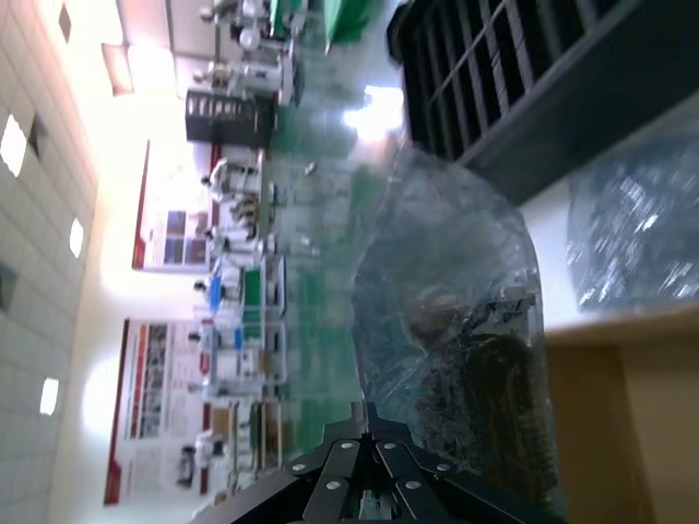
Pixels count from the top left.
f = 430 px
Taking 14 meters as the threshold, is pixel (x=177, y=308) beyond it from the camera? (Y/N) N
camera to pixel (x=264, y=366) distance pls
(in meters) 6.291 meters, roughly.
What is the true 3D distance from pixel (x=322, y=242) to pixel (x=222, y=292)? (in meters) That's roughly 2.493 meters.
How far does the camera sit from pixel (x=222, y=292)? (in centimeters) Close to 639.8 centimeters.
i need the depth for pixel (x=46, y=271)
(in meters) Approximately 5.361 meters.
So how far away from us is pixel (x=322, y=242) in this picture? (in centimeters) Estimated at 460.5 centimeters.
